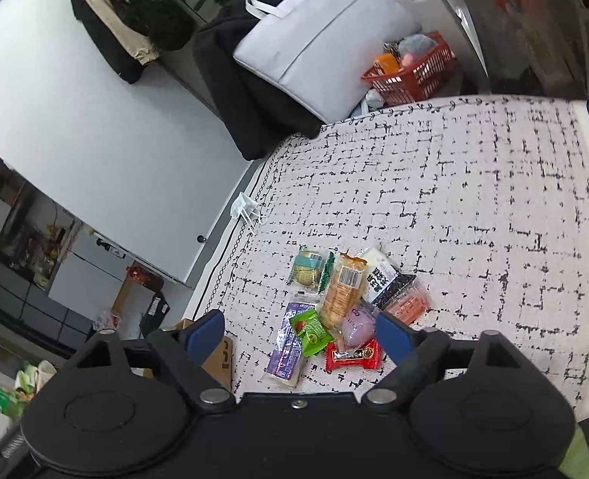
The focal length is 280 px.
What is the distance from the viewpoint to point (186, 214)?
149.3cm

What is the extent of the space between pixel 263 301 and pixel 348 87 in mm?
454

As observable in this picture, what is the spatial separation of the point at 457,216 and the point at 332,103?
370mm

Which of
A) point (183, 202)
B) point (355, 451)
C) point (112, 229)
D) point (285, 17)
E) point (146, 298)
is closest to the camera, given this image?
point (355, 451)

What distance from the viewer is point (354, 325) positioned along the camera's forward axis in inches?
10.90

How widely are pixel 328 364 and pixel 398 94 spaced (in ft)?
1.545

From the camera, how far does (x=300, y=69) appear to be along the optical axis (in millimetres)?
511

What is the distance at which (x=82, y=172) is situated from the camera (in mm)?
1076

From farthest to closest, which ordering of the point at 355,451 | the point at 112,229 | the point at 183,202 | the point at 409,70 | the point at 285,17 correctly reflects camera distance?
the point at 183,202, the point at 112,229, the point at 285,17, the point at 409,70, the point at 355,451

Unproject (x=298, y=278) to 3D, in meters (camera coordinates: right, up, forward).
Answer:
(0.005, -0.055, 0.402)

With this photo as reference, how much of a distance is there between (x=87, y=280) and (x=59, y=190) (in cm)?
140.6

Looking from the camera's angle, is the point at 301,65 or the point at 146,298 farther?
the point at 146,298

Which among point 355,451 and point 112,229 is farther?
point 112,229

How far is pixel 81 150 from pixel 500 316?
158.3 cm

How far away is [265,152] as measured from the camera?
0.686 meters

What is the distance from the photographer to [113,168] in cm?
118.7

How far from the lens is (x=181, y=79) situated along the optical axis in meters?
1.338

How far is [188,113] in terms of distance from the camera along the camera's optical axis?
4.666ft

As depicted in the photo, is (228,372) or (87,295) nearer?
(228,372)

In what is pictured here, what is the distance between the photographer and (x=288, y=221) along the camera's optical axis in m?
0.507

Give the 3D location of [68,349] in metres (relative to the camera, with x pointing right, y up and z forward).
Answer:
(-2.521, -1.202, 2.237)

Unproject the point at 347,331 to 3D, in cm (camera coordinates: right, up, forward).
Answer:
(5.5, -9.6, 28.1)

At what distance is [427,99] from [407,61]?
0.330 feet
